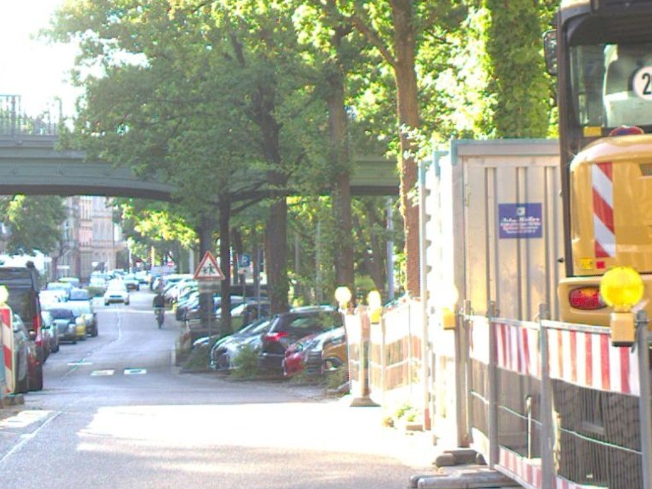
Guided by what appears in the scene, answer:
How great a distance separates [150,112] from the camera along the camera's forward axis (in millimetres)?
66561

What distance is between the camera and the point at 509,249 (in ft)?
68.6

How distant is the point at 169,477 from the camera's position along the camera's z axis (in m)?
18.9

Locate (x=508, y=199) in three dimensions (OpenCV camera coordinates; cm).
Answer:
(131, -32, 2091)

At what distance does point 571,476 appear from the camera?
48.4 ft

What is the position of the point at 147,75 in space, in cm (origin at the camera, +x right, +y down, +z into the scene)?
(-360, -340, 5869)

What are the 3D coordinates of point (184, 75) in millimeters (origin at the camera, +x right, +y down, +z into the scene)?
(-2899, -3445, 59681)

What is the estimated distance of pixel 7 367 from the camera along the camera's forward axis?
30.0 m

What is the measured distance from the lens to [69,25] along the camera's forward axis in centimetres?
5084

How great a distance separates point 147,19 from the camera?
60.0 metres

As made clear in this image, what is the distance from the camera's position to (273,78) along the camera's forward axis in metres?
56.6

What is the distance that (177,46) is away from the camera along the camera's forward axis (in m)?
52.5
